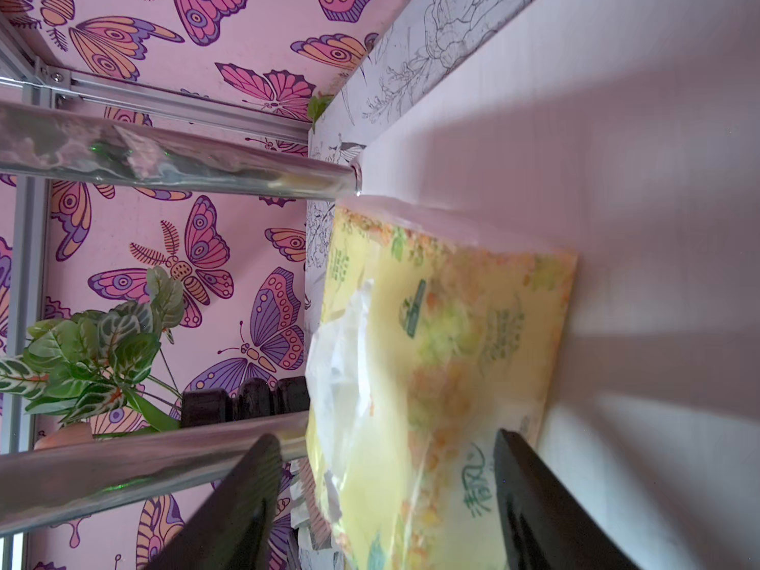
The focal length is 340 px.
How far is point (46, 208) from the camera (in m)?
0.509
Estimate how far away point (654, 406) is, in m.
0.085
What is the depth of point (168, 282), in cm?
52.3
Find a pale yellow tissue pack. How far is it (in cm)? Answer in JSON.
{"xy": [435, 343], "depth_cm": 9.3}
